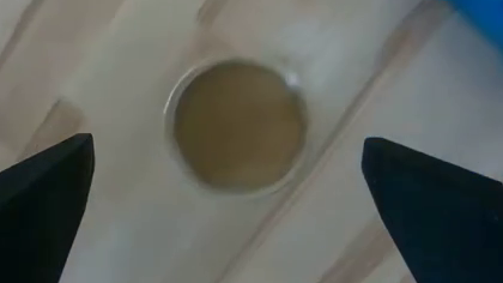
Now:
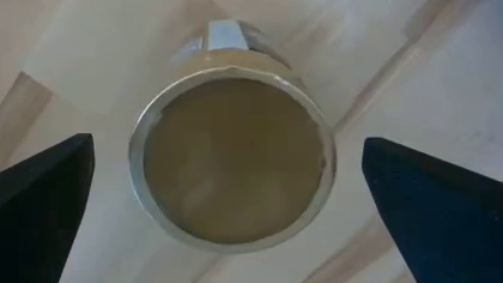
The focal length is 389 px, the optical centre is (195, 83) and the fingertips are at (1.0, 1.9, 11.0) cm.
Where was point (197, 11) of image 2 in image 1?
[206, 46]
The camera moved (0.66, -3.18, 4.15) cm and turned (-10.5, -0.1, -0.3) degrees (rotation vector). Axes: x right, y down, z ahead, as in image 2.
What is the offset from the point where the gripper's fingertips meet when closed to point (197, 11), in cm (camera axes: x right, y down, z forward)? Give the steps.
In image 1: (206, 46)
Lens distortion: small
Without the rotation = (206, 46) rotated by (10.5, 0.1, 0.3) degrees = (207, -28)
Parallax in y = -28 − 11 = -39 px
Pixels from centre = -28 − 83 = -111 px
Depth = (focal length × move down − pixels from centre × move ahead) ÷ parallax = (389 × (-3.18) − (-111) × 4.15) ÷ (-39) = (-1237.02 − (-460.65)) ÷ (-39) = -776.37 ÷ (-39) = 19.9 cm
Right of the camera = (x − centre x) × depth ÷ focal length = (197 − 195) × 19.9 ÷ 389 = 0.1 cm
Down from the camera = (y − centre y) × depth ÷ focal length = (11 − 83) × 19.9 ÷ 389 = -3.7 cm
Offset = (right, down, depth) − fingertips = (0.1, -3.7, 19.9) − (1.0, 1.9, 11.0) = (-0.9, -5.6, 8.9) cm
If I closed now, would that point be between the fingertips? no
